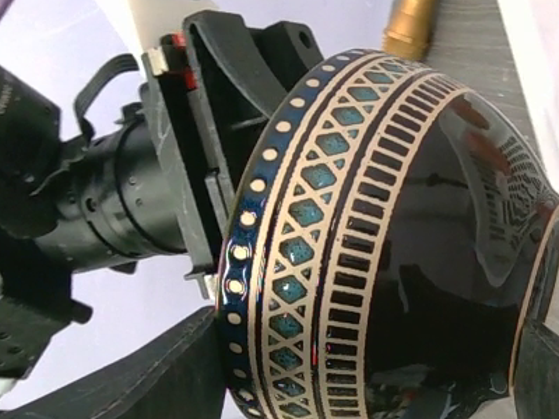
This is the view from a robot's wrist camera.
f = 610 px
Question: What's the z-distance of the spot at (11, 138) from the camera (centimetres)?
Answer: 24.3 cm

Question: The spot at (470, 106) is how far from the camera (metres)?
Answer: 0.138 m

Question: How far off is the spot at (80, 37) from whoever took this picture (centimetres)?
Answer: 71.2 cm

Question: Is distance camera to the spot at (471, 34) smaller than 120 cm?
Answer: Yep

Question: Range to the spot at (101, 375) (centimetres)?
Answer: 10.5 cm

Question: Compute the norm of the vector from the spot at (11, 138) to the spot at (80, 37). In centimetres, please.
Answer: 50.8 cm

